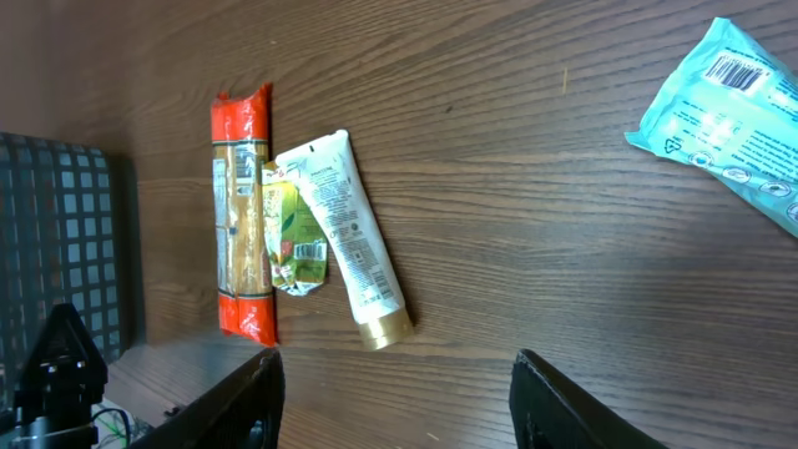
forward gap from the fingertips along the approach axis to the green packet at [292, 230]: 29.8 cm
forward gap from the fingertips along the approach axis to the orange-red long packet at [240, 114]: 39.7 cm
forward gap from the fingertips along the approach axis to the gold cap: 20.8 cm
forward gap from the fingertips along the approach axis to the teal packet at [718, 125]: 16.2 cm
